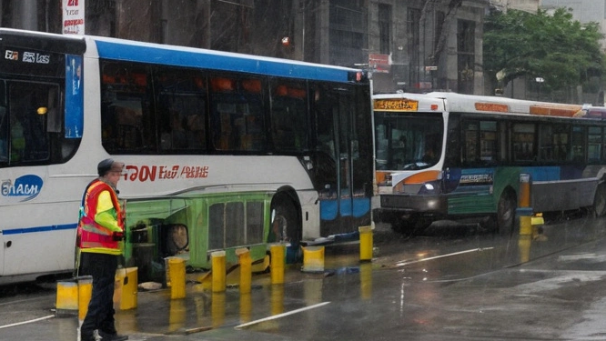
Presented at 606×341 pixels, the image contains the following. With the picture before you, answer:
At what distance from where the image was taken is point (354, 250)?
21197mm

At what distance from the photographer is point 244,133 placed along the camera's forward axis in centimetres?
1810

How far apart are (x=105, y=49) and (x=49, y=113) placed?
1.35 m

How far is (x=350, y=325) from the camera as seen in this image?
1205 cm

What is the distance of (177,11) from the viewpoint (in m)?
28.8

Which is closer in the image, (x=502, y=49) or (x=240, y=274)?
(x=240, y=274)

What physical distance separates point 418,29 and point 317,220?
21.0 meters

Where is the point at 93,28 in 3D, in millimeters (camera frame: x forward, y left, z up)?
(26434, 4592, 3115)

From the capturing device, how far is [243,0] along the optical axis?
30.7m

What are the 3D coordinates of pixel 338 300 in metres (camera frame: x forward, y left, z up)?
(14.10, -0.42, -1.52)

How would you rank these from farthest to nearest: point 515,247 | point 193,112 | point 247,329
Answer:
point 515,247 → point 193,112 → point 247,329

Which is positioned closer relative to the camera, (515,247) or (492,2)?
(515,247)

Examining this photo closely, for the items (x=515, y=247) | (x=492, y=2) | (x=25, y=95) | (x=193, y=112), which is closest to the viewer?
(x=25, y=95)

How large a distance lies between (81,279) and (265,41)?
21.5 metres

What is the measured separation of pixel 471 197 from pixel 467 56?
805 inches

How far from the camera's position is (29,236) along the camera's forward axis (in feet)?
47.2

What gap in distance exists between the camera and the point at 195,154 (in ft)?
55.9

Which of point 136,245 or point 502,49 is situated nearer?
point 136,245

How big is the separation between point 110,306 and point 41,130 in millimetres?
4041

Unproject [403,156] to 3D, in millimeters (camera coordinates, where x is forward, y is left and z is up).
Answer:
(23700, -1994, 270)

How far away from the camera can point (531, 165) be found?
27.0 m

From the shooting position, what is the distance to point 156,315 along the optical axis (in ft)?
43.3

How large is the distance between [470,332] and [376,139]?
12630mm
